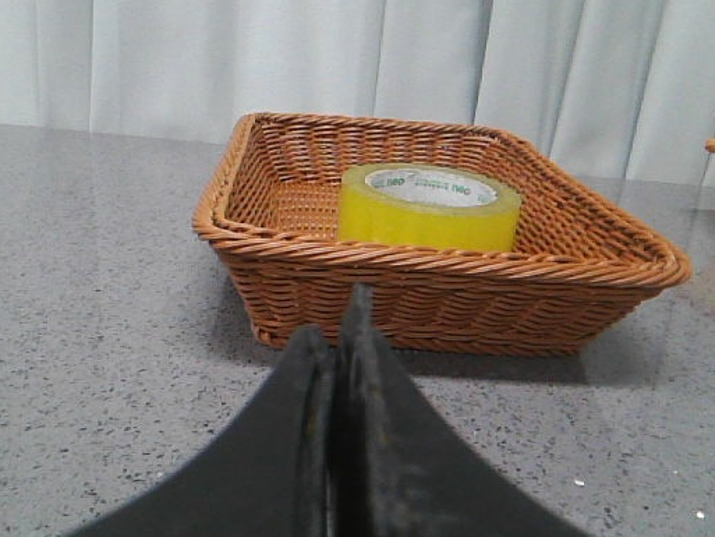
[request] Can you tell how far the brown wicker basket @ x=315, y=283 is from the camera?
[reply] 12.4 inches
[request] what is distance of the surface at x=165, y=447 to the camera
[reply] 10.6 inches
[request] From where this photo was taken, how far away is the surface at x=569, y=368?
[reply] 14.2 inches
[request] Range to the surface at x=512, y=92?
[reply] 30.0 inches
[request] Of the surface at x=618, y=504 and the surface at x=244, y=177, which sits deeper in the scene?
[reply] The surface at x=244, y=177
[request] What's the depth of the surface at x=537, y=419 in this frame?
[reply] 12.3 inches
